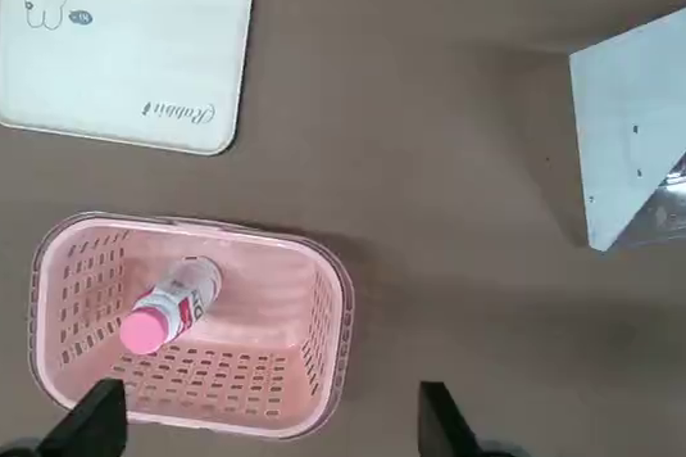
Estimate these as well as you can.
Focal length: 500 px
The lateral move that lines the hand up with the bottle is 113 millimeters left.
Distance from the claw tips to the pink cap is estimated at 301 millimeters.
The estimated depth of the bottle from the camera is 479 millimeters.
